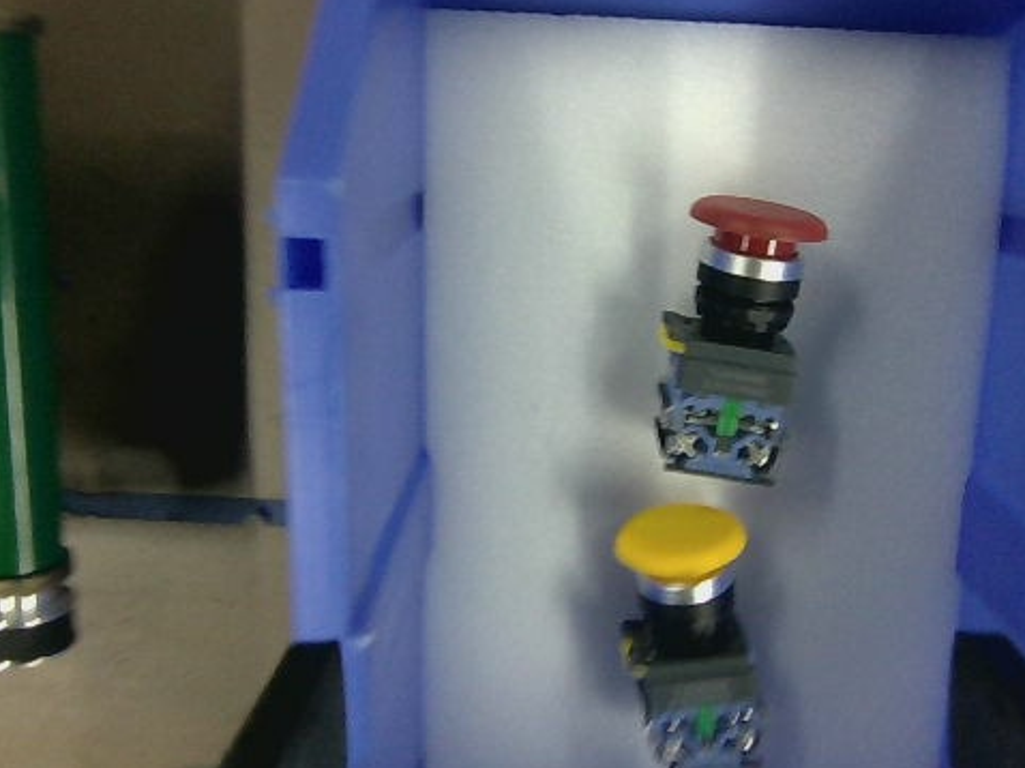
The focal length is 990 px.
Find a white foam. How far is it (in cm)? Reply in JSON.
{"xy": [580, 129], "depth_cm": 31.0}
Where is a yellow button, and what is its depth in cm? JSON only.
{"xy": [680, 545], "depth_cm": 31.4}
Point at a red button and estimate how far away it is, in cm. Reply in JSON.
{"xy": [751, 226], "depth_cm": 28.5}
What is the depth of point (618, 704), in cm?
34.7
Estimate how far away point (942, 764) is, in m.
0.348
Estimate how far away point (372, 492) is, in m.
0.247
